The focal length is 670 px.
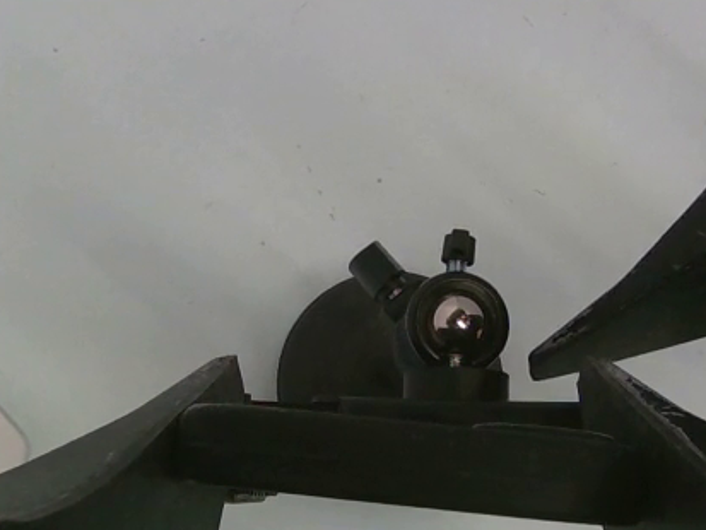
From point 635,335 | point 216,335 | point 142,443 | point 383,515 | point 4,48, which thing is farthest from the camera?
point 4,48

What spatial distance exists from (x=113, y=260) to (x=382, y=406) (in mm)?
246

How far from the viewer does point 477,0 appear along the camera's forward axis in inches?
16.36

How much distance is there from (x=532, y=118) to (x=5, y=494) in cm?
36.1

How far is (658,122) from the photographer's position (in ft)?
1.285

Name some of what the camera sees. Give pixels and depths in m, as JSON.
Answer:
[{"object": "dark phone", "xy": [383, 462], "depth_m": 0.099}]

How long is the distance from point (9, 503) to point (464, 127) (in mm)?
343

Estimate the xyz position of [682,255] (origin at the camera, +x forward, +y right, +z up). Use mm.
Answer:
(143, 74, 2)

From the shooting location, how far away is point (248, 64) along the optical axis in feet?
1.304

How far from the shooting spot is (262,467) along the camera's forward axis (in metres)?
0.105

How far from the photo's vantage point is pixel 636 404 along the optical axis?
0.354 feet

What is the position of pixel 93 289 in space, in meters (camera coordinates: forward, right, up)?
(0.353, -0.131, -0.013)

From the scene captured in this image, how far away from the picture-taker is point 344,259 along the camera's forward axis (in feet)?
1.182

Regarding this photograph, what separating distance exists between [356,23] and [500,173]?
0.128m

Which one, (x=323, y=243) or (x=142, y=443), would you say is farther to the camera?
(x=323, y=243)

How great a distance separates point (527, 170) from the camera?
0.380 meters

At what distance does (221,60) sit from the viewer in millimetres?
398

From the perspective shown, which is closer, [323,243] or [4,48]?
[323,243]
